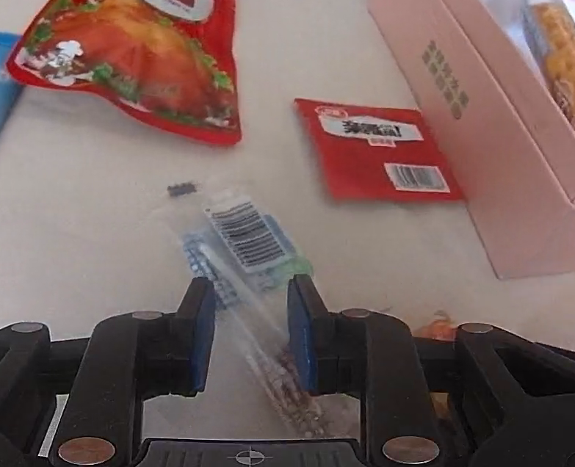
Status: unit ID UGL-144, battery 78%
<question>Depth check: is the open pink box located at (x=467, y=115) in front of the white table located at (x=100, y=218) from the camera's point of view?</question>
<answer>No.</answer>
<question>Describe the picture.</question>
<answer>A black gripper is over a pale surface with several packets, some of them red and one clear with a barcode, and a pink box at the right.</answer>
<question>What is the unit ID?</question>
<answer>UGL-144</answer>
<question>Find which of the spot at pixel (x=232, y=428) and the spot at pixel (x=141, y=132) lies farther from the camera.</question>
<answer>The spot at pixel (x=141, y=132).</answer>
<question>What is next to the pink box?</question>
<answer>A small red packet with a barcode lies next to the pink box.</answer>
